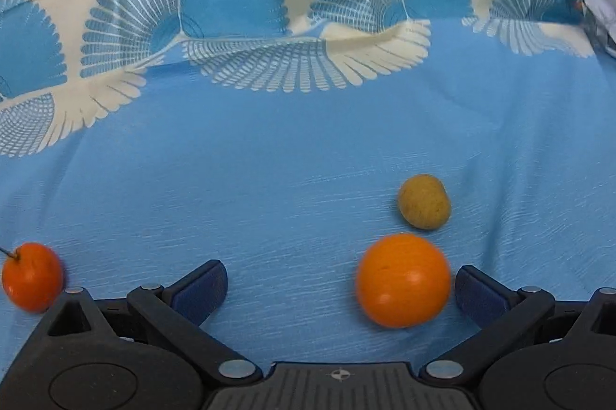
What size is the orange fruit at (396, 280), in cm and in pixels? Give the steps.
Real size ≈ 3.6 cm
Endpoints: (355, 280), (451, 280)
Size in the image = 451 - 355 = 96 px
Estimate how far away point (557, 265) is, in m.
0.141
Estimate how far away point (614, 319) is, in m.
0.067
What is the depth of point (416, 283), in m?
0.118
